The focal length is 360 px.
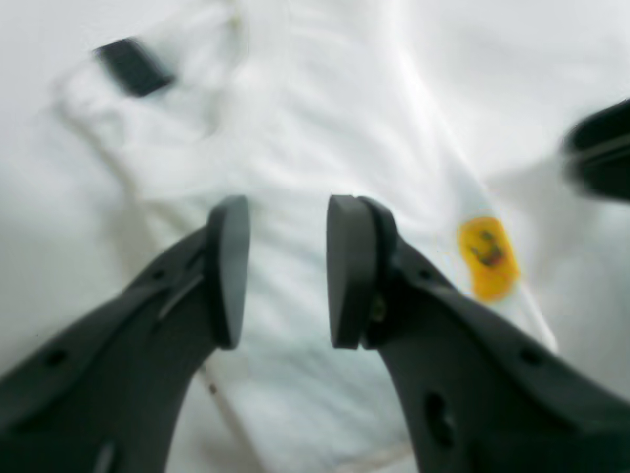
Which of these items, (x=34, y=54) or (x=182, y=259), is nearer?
(x=182, y=259)

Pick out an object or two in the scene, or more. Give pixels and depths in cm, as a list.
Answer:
- tag (134, 66): 20.4 cm
- T-shirt (317, 119): 20.9 cm
- star (488, 259): 21.2 cm

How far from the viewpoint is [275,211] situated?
0.671ft

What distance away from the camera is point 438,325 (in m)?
0.07

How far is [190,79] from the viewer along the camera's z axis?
207 millimetres

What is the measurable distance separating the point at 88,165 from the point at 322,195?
0.14 meters

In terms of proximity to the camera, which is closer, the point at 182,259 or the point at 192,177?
the point at 182,259

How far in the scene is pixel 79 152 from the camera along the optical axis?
7.96 inches

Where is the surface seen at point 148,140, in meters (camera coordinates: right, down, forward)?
(-0.097, -0.056, 0.204)

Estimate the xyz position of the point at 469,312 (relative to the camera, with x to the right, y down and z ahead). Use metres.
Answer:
(0.030, 0.015, 0.072)

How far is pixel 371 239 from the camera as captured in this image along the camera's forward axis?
8.9 cm

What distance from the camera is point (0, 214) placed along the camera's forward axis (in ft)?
0.65

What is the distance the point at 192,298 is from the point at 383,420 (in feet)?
0.53

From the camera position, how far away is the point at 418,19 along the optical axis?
0.702 feet

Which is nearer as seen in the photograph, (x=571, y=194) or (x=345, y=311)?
(x=345, y=311)

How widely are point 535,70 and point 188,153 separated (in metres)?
0.21

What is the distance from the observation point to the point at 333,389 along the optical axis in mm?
201

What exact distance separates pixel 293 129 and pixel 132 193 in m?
0.10
